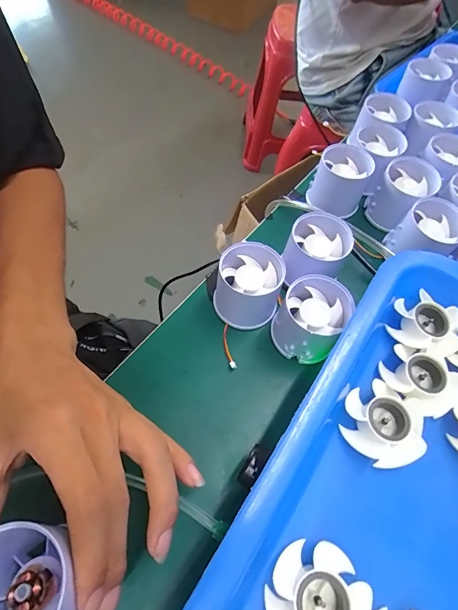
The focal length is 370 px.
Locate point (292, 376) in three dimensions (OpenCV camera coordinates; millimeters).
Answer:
(52, 58, 298)

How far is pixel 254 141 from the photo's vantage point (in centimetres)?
140.0

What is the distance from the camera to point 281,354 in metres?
0.303

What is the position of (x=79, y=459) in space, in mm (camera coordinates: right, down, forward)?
(-69, 72, 169)

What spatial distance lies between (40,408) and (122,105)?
2.338 meters

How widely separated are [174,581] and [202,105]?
2077 millimetres

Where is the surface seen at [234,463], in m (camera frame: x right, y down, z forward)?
(0.004, 0.112, 0.259)

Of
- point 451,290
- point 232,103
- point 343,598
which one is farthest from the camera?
point 232,103

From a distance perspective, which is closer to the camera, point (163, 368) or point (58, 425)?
point (58, 425)

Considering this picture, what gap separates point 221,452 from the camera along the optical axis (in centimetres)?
26.2

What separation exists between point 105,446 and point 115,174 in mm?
2297

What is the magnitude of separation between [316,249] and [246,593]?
0.794ft

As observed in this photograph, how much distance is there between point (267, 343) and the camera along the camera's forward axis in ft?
1.013

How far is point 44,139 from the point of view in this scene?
33.1 centimetres

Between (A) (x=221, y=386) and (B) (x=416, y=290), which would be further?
(A) (x=221, y=386)

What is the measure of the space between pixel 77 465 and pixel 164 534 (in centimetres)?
5.8

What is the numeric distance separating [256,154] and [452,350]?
4.349ft

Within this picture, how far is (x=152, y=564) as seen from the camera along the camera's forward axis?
23.1 cm

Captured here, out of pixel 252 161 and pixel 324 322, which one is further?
pixel 252 161

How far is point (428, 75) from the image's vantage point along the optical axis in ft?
1.476

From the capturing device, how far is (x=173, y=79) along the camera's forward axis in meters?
1.929

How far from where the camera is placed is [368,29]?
762 millimetres

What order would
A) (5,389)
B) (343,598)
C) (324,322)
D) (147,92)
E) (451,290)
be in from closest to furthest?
(343,598), (5,389), (451,290), (324,322), (147,92)
